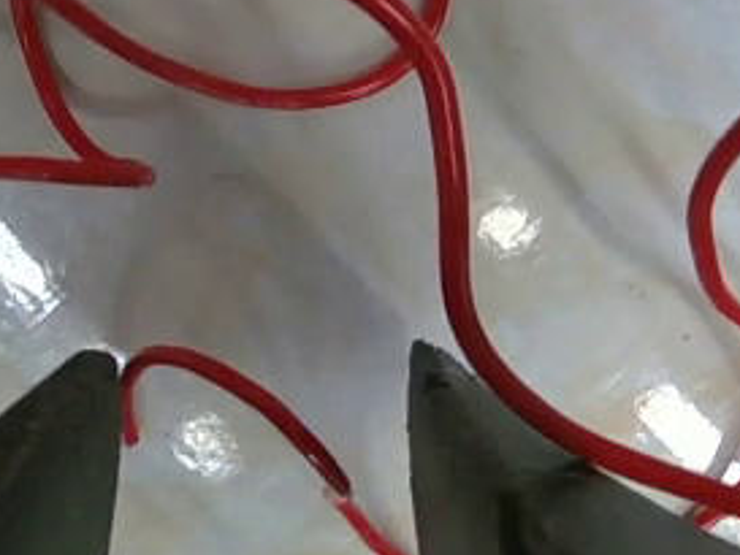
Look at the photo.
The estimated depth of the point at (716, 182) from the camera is 0.152 meters.
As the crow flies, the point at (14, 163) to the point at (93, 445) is 0.044 meters.
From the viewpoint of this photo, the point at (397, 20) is 0.135 meters away.
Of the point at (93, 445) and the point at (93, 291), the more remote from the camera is the point at (93, 291).
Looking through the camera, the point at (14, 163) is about 0.142 meters away.
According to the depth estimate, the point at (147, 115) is 0.140 meters from the camera.
